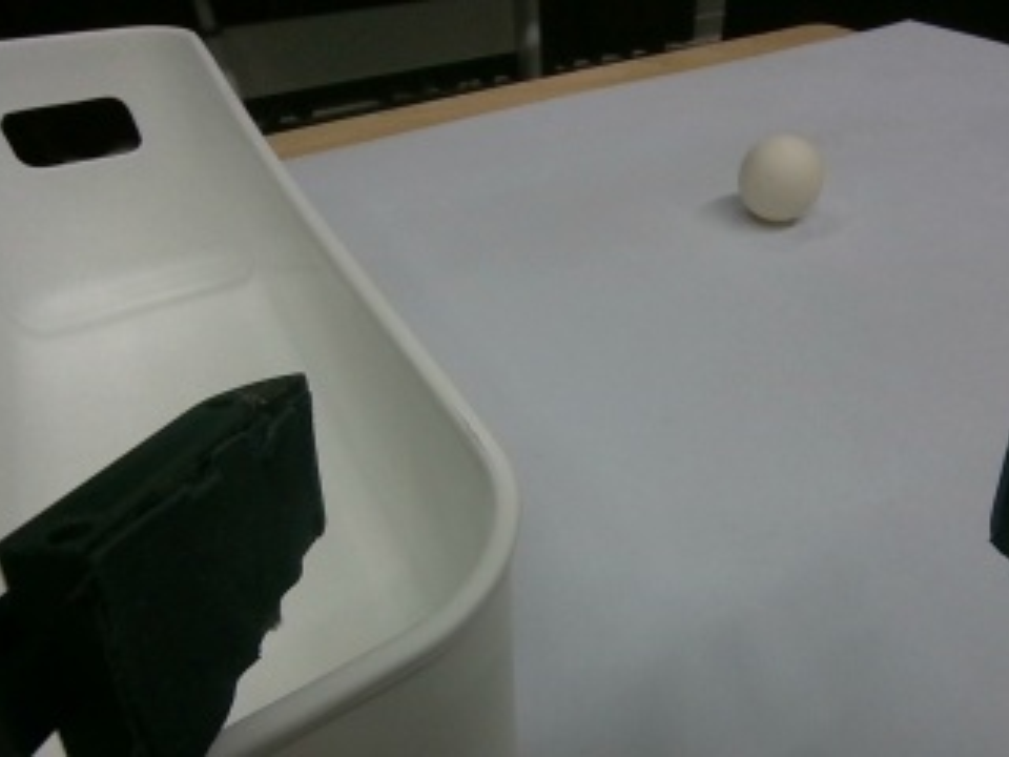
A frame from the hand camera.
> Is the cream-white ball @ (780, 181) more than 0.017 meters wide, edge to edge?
yep
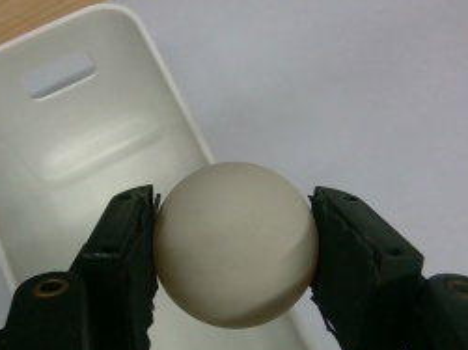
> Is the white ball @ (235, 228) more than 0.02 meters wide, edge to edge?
yep
